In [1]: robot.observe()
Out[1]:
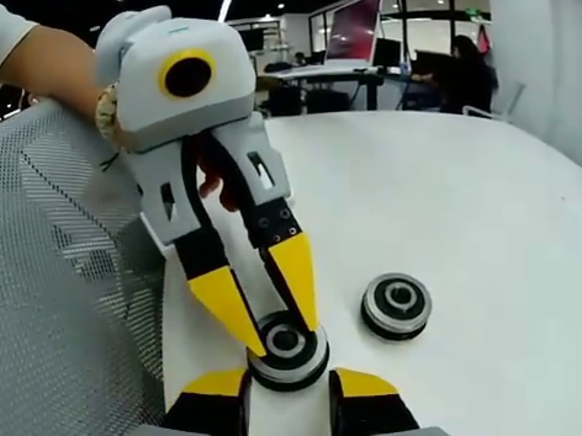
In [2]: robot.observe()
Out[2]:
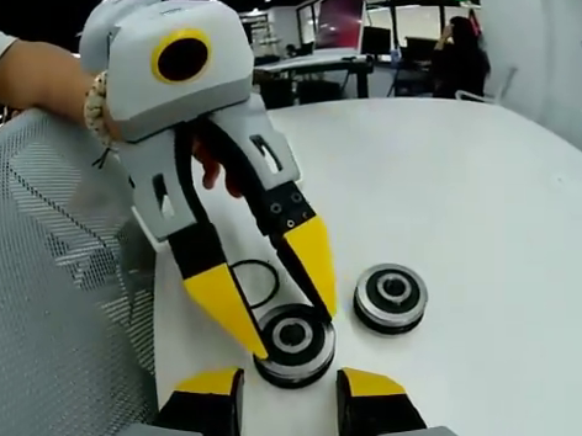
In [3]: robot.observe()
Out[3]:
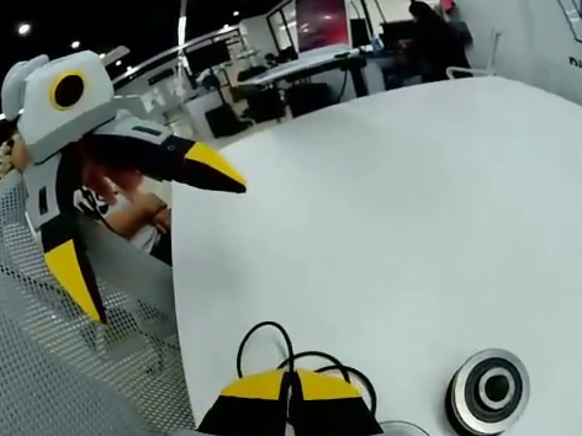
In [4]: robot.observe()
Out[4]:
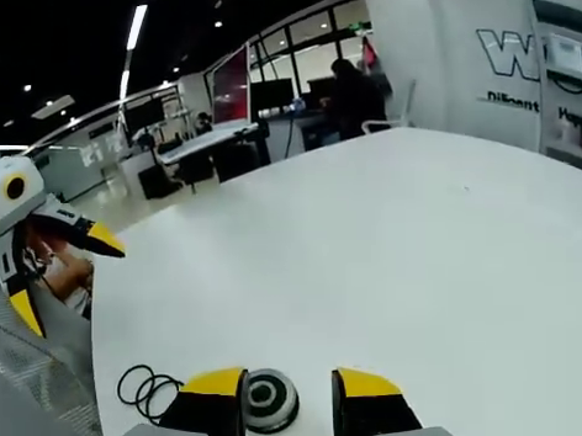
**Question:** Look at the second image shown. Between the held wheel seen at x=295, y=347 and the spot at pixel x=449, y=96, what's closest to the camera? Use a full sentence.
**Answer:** Comparing the held wheel seen at x=295, y=347 and the spot at pixel x=449, y=96, the smaller distance from the camera belongs to the held wheel seen at x=295, y=347.

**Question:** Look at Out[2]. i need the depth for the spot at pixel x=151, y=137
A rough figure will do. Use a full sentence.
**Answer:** The distance between the lens and the spot at pixel x=151, y=137 is 12cm.

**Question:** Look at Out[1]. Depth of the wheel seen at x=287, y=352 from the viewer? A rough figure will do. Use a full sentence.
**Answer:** Looking through the camera, the wheel seen at x=287, y=352 is about 11cm away.

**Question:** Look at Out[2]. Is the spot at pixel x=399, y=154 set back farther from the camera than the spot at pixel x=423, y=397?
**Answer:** yes

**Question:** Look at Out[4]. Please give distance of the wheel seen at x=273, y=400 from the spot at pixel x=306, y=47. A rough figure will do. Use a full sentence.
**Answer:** The distance separating the wheel seen at x=273, y=400 and the spot at pixel x=306, y=47 is roughly 394cm.

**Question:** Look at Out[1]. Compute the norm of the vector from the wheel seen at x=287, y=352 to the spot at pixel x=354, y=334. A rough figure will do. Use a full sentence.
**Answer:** From the wheel seen at x=287, y=352 to the spot at pixel x=354, y=334 it is 5cm.

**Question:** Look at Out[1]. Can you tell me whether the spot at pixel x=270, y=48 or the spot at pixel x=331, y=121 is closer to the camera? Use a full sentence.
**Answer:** Of the spot at pixel x=270, y=48 and the spot at pixel x=331, y=121, nearest the camera position is the spot at pixel x=331, y=121.

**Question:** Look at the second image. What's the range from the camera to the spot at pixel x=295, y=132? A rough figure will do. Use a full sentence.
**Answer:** The scene depth at the spot at pixel x=295, y=132 is 40cm.

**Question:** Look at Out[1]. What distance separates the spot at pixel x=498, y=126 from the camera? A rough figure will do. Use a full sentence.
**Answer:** The distance from the camera to the spot at pixel x=498, y=126 is 65cm.

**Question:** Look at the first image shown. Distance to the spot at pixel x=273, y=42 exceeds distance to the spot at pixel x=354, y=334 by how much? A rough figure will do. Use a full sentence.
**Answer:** Relative to the camera, the spot at pixel x=273, y=42 is deeper than the spot at pixel x=354, y=334 by 406cm.

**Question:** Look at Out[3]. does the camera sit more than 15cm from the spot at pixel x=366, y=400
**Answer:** no

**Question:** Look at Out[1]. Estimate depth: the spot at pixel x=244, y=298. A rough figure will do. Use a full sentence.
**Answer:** Relative to the camera, the spot at pixel x=244, y=298 sits at a depth of 12cm.

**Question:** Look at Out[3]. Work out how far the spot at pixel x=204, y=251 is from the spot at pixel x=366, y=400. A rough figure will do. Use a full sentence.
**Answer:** The Euclidean distance from the spot at pixel x=204, y=251 to the spot at pixel x=366, y=400 measures 19cm.

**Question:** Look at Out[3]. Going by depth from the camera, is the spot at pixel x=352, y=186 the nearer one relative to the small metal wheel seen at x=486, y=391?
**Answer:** no

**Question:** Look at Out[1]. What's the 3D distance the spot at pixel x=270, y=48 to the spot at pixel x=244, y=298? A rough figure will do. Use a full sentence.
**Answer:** The spot at pixel x=270, y=48 and the spot at pixel x=244, y=298 are 404cm apart.

